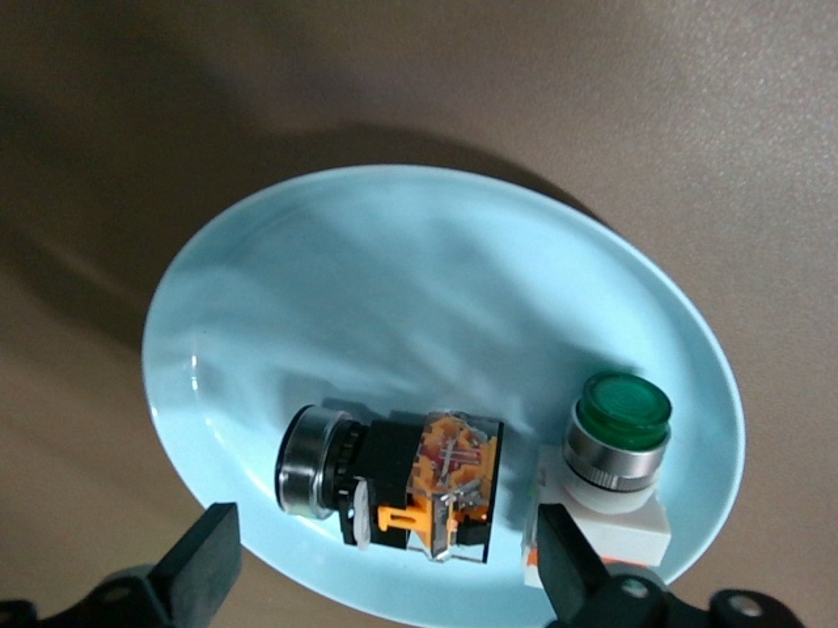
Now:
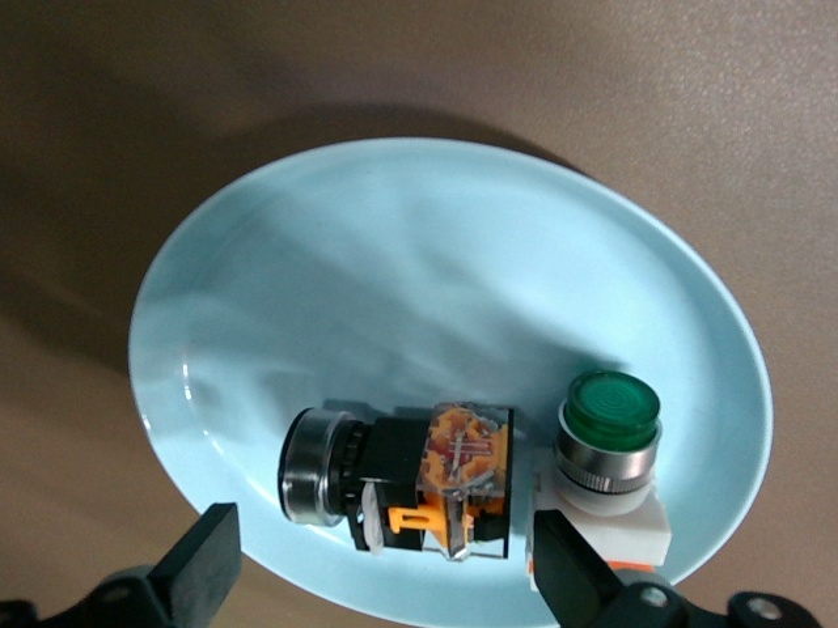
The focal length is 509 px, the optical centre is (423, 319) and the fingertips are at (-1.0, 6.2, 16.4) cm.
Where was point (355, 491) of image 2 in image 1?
[349, 488]
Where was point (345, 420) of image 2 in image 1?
[342, 420]
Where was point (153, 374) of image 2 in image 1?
[164, 363]
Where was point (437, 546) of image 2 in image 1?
[421, 546]
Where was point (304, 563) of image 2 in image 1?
[293, 552]
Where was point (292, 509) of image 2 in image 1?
[286, 500]
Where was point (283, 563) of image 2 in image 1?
[273, 551]
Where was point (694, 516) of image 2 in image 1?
[684, 520]
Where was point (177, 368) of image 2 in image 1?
[186, 359]
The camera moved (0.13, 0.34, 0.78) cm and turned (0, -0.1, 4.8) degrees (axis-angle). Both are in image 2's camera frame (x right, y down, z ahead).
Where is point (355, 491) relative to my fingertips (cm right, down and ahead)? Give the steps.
Same point in image 1: (349, 488)
Lens distortion: small
Corrected for the turn = (349, 488) rotated by (0, 0.1, -4.8) degrees = (364, 494)
Disparity in x = 364 - 355 = 9 px, too small to triangulate
Depth ≈ 13.9 cm
Right of the camera = (x - centre x) × depth / focal length = (355 - 423) × 13.9 / 509 = -1.9 cm
Down from the camera = (y - centre y) × depth / focal length = (491 - 319) × 13.9 / 509 = 4.7 cm
Offset = (right, down, depth) - fingertips = (-1.9, 4.7, 13.9) - (-1.0, 6.2, 16.4) = (-0.9, -1.5, -2.5) cm
Between the fingers? maybe
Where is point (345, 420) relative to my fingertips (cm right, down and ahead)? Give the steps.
Same point in image 1: (342, 420)
Lens distortion: small
Corrected for the turn = (342, 420) rotated by (0, 0.1, -4.8) degrees = (352, 426)
Disparity in x = 352 - 345 = 7 px, too small to triangulate
Depth ≈ 15.4 cm
Right of the camera = (x - centre x) × depth / focal length = (345 - 423) × 15.4 / 509 = -2.4 cm
Down from the camera = (y - centre y) × depth / focal length = (420 - 319) × 15.4 / 509 = 3.1 cm
Offset = (right, down, depth) - fingertips = (-2.4, 3.1, 15.4) - (-1.0, 6.2, 16.4) = (-1.4, -3.1, -1.0) cm
Between the fingers? no
